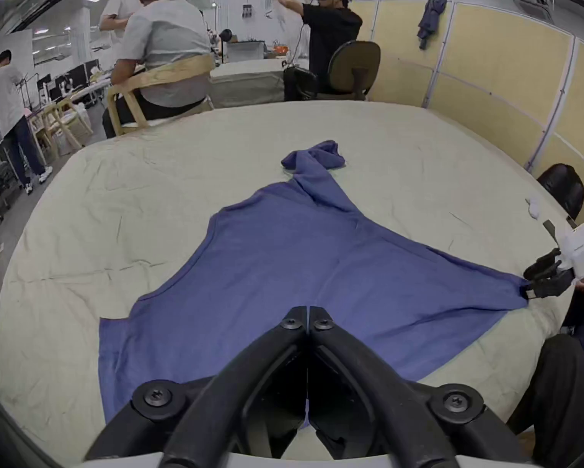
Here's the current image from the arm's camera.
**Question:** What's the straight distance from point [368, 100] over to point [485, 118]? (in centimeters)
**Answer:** 138.2

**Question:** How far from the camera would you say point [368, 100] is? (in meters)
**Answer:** 1.993

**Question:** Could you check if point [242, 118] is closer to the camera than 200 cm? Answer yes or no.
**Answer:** yes

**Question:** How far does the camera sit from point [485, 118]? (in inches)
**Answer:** 35.9

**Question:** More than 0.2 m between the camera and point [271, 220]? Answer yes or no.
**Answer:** yes

